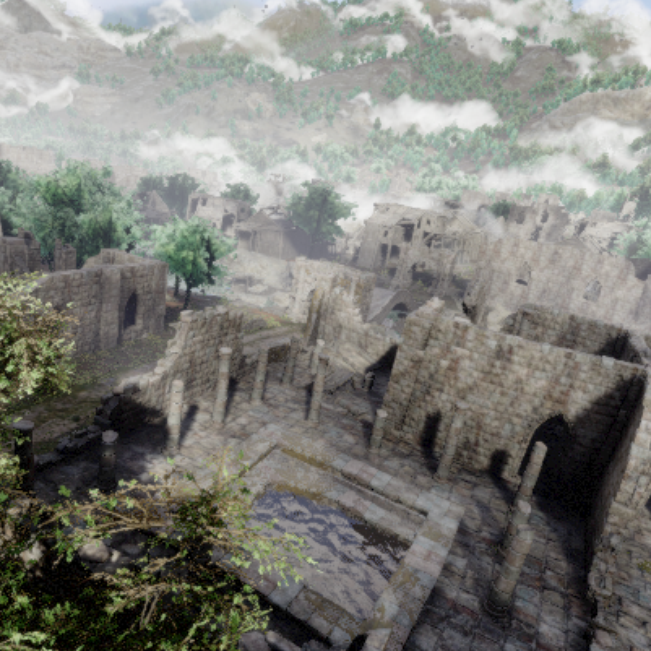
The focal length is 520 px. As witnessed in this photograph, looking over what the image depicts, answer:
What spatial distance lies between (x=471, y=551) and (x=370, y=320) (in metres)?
38.4

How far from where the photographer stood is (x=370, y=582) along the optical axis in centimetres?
1736

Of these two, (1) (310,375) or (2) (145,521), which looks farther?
(1) (310,375)

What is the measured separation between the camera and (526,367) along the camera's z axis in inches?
972

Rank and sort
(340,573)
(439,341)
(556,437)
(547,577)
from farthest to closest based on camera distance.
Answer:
1. (556,437)
2. (439,341)
3. (547,577)
4. (340,573)

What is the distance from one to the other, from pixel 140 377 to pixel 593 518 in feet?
66.7

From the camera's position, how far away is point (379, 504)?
863 inches

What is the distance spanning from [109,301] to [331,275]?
632 inches

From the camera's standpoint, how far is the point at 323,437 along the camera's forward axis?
85.2 feet

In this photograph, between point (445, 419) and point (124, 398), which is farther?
point (445, 419)

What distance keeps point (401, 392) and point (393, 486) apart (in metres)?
5.93

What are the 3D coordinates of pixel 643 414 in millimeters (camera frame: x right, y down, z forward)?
(11534, 3331, 19601)

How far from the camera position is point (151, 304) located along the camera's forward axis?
39.9m

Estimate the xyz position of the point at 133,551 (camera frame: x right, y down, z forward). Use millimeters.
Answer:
(-6301, 7422, 16228)

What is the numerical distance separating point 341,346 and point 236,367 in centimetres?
1035

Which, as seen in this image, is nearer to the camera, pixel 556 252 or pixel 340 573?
pixel 340 573

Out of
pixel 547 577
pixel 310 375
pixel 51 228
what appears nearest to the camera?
pixel 547 577

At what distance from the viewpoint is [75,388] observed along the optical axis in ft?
98.1

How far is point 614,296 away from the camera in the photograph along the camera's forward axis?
216 ft

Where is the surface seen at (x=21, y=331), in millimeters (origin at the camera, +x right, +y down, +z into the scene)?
(-6084, 148, 10009)

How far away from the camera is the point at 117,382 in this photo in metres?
31.6

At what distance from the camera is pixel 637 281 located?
64504 millimetres

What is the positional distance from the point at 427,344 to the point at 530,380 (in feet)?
16.3
